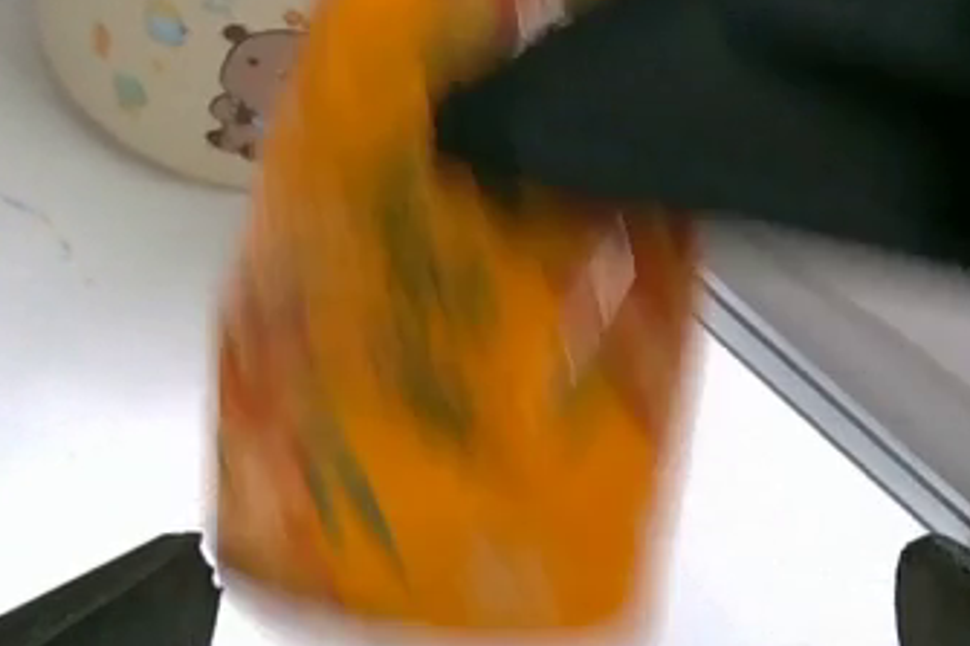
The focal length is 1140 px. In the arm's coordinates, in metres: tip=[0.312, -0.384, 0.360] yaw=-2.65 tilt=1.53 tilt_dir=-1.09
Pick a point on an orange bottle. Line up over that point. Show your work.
Orange bottle: pixel (456, 366)
Going straight down, the gripper lands at: (551, 556)
Offset right in the image ≈ -0.022 m
Offset up in the image ≈ 0.007 m
Image right, in the arm's axes = (cos(yaw), sin(yaw)) = (cos(-2.65), sin(-2.65)) = (-0.882, -0.472)
Image up, in the arm's axes = (-sin(yaw), cos(yaw)) = (0.472, -0.882)
Move = offset right × image right + offset up × image up = -0.022 × (-0.882, -0.472) + 0.007 × (0.472, -0.882) = (0.023, 0.004) m
Goal = tip + move = (0.312, -0.384) + (0.023, 0.004) = (0.335, -0.380) m
Length of the move = √(0.023² + 0.004²) = 0.023 m
Lined up already (within 0.02 m)? 0.023 ≥ 0.02, so no
